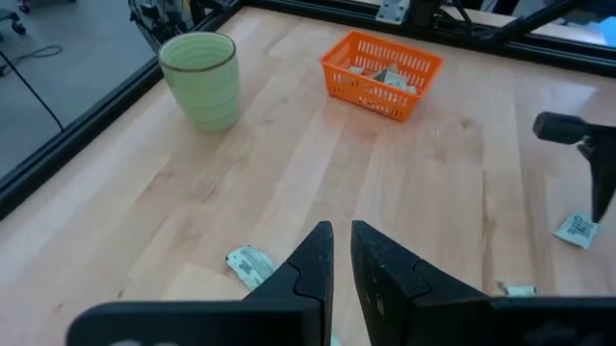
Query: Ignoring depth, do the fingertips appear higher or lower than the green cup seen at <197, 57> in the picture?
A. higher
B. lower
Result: B
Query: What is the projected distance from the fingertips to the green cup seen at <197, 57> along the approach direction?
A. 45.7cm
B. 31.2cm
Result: B
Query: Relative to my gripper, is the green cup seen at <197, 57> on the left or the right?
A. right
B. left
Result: B
